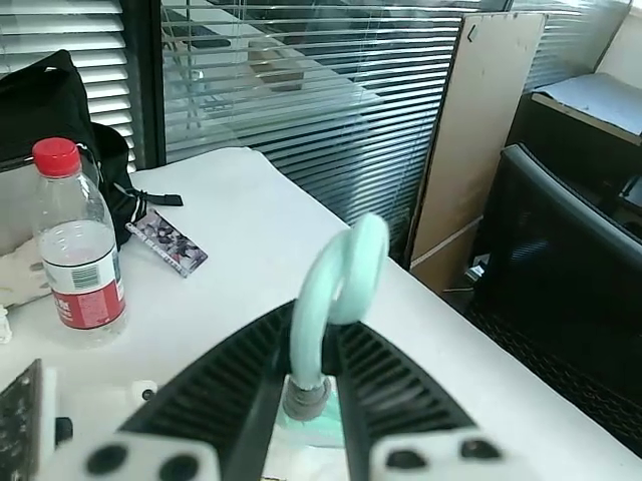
closest between the surface at 560,458 and the surface at 593,339 ... the surface at 560,458
